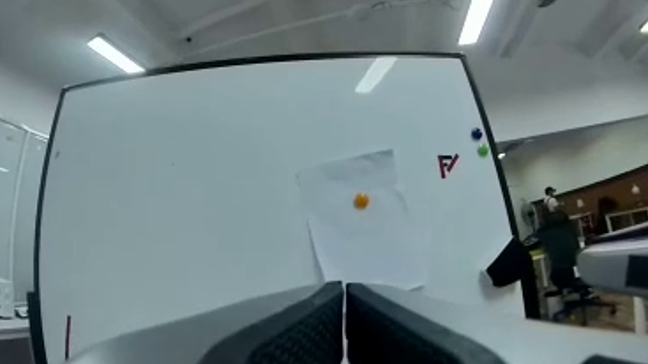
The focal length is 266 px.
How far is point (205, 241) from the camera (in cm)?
50.8
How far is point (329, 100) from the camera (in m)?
0.65
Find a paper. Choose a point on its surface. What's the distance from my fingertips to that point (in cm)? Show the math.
Where the fingertips would meet: pixel (363, 274), depth: about 11.0 cm
Paper: pixel (357, 221), depth: about 55.7 cm
Forward = object depth - fingertip depth = 55.7 - 11.0 = 44.7 cm
Right of the fingertips: about 1.9 cm
Down from the fingertips: about 9.7 cm
Straight-line distance = sqrt(forward^2 + right^2 + down^2) = sqrt(44.7^2 + 1.9^2 + 9.7^2) = 45.8 cm
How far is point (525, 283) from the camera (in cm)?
54.5
